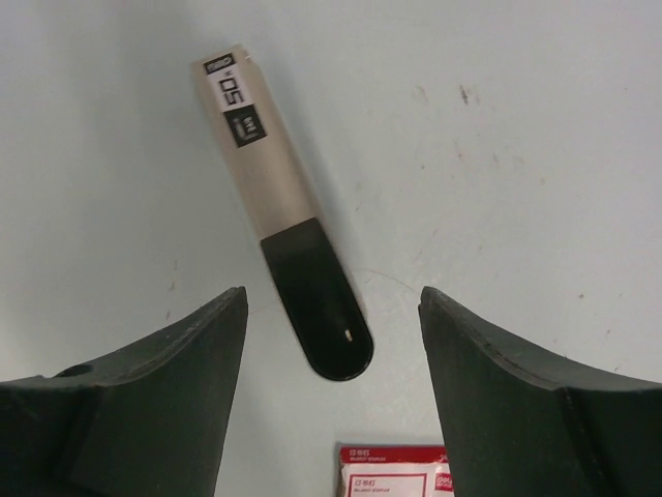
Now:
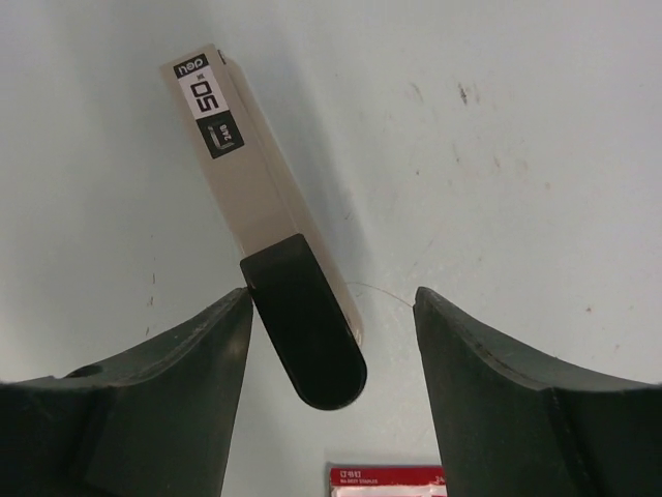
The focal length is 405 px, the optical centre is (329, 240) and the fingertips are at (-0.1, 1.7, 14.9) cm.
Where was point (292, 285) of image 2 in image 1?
[308, 264]
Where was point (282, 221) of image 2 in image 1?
[300, 205]
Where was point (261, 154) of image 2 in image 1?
[282, 144]
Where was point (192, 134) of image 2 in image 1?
[219, 125]
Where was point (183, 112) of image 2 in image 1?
[211, 105]
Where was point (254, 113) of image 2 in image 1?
[272, 109]
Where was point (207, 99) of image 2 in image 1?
[233, 94]
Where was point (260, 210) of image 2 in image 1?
[279, 195]
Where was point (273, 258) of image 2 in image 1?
[290, 239]
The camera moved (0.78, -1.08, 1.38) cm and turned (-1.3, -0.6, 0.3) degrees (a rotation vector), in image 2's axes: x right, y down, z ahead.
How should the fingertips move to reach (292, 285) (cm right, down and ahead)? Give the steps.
In image 1: (308, 264)
Lens distortion: small
Corrected for the turn = (308, 264) rotated by (1.3, 0.6, -0.3) degrees = (312, 255)
Disparity in y = 255 - 285 = -30 px
Pixels from centre = 255 - 240 = 15 px
Depth = (focal length · move down - pixels from centre · move ahead) / disparity = (405 · (-1.08) - 15 · 1.38) / (-30) = (-437.4 - 20.7) / (-30) = -458.1 / (-30) = 15.3 cm
Right of the camera = (x - centre x) · depth / focal length = (292 - 329) · 15.3 / 405 = -1.4 cm
Down from the camera = (y - centre y) · depth / focal length = (285 - 240) · 15.3 / 405 = 1.7 cm
Offset = (right, down, depth) - fingertips = (-1.4, 1.7, 15.3) - (-0.1, 1.7, 14.9) = (-1.3, 0.0, 0.4) cm
Is that point where the fingertips would close? yes
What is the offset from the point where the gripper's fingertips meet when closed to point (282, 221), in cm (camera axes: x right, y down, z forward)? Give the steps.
In image 1: (300, 205)
Lens distortion: small
Corrected for the turn = (300, 205) rotated by (1.3, 0.6, -0.3) degrees = (304, 196)
Disparity in y = 196 - 221 = -25 px
Pixels from centre = 196 - 240 = -44 px
Depth = (focal length · move down - pixels from centre · move ahead) / disparity = (405 · (-1.08) - (-44) · 1.38) / (-25) = (-437.4 - (-60.72)) / (-25) = -376.68 / (-25) = 15.1 cm
Right of the camera = (x - centre x) · depth / focal length = (282 - 329) · 15.1 / 405 = -1.8 cm
Down from the camera = (y - centre y) · depth / focal length = (221 - 240) · 15.1 / 405 = -0.7 cm
Offset = (right, down, depth) - fingertips = (-1.8, -0.7, 15.1) - (-0.1, 1.7, 14.9) = (-1.7, -2.4, 0.2) cm
Is that point where the fingertips would close? no
